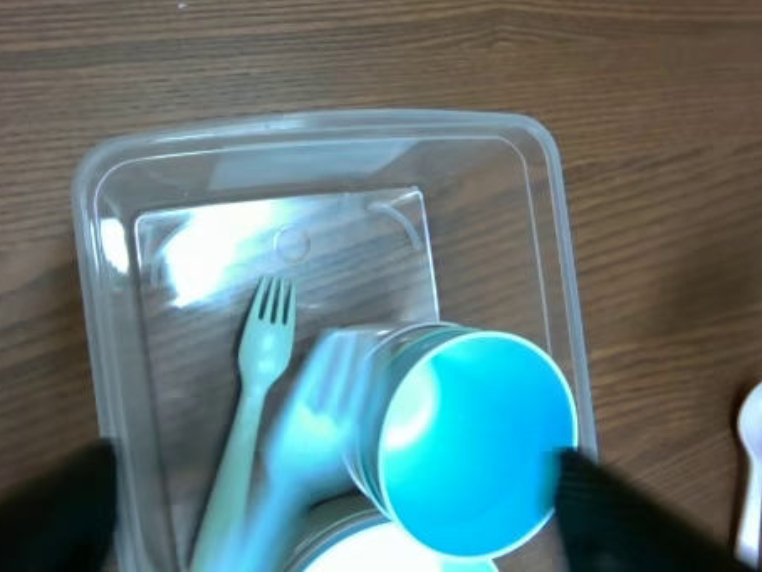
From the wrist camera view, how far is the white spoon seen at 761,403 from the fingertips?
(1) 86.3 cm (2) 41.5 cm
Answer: 2
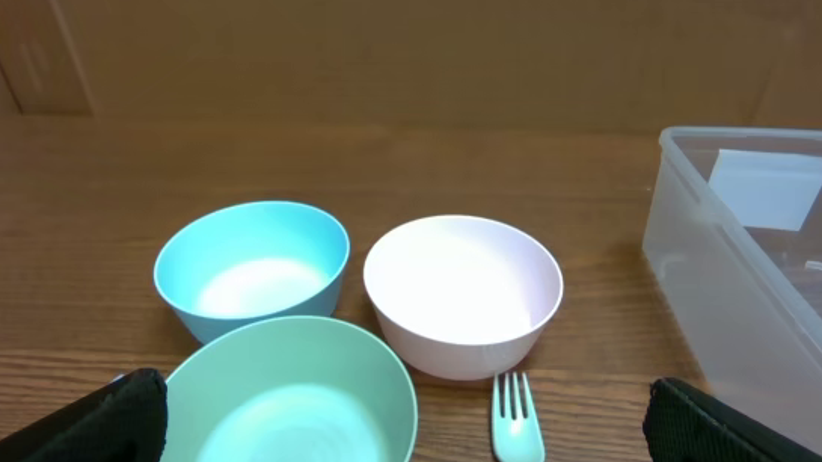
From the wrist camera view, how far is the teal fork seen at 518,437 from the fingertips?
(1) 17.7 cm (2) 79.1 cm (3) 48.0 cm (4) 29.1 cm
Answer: 1
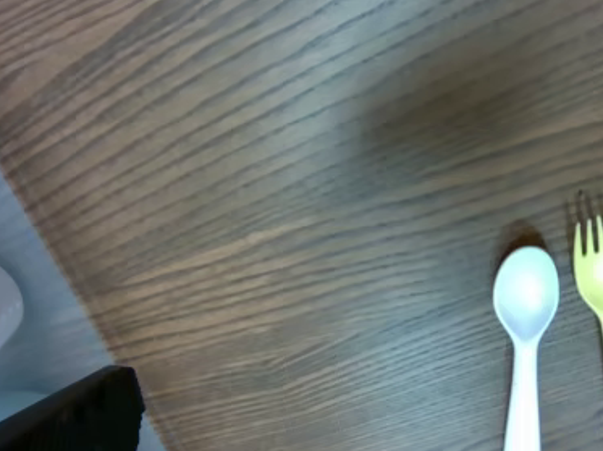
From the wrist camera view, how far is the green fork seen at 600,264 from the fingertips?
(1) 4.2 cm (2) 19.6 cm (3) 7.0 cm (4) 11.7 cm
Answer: 2
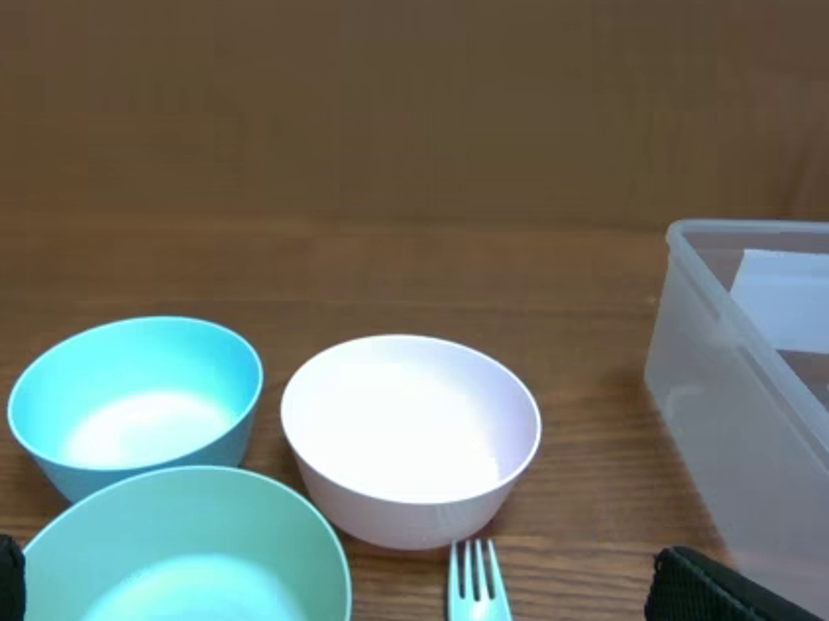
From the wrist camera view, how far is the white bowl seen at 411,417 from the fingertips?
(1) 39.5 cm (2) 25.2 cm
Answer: 2
